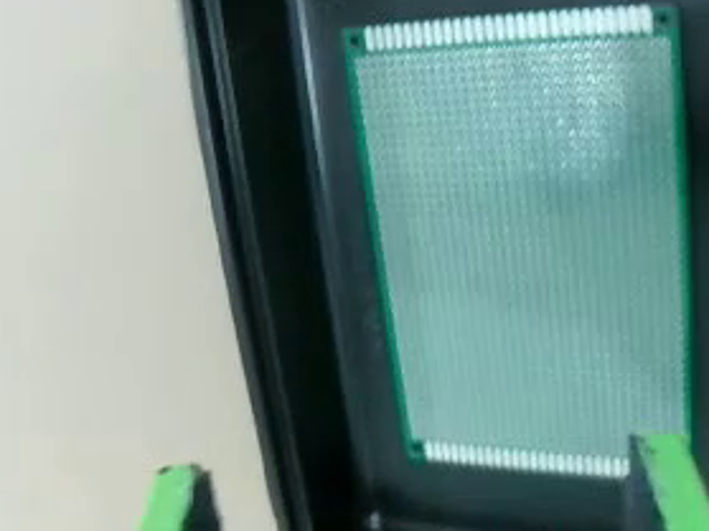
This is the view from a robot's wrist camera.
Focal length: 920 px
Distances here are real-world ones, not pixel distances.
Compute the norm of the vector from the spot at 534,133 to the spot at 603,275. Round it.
Roughly 4 cm.
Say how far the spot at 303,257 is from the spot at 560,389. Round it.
Roughly 7 cm.
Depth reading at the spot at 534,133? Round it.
Roughly 20 cm.
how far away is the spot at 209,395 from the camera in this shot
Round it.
Roughly 29 cm.
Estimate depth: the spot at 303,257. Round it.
Roughly 23 cm.
